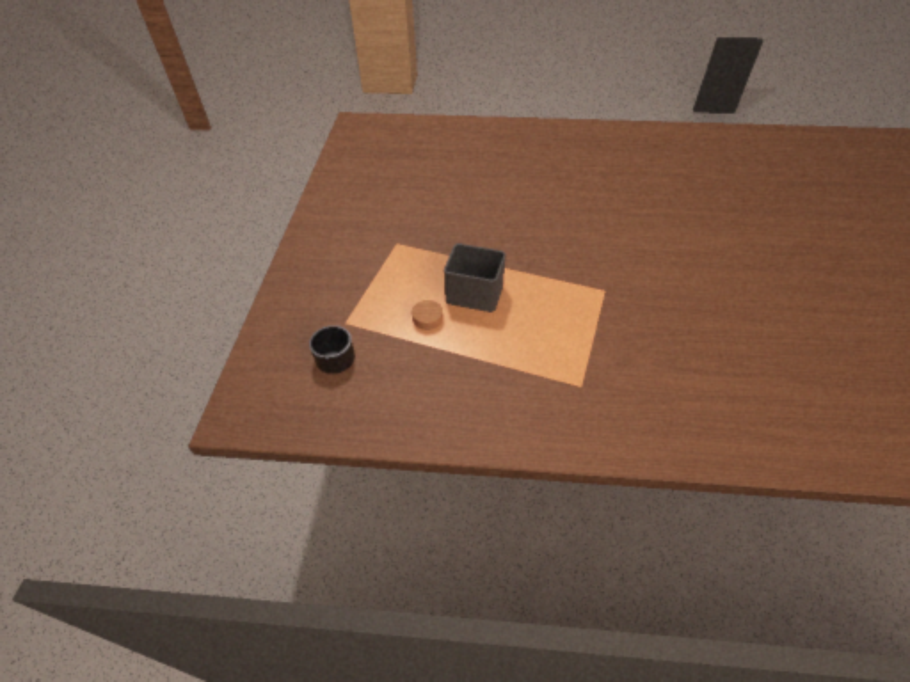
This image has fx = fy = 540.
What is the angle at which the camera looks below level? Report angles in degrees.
50
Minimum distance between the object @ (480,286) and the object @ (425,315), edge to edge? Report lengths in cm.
2.3
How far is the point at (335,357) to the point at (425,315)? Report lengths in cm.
17.6
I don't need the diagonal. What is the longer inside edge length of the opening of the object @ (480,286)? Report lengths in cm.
8.8
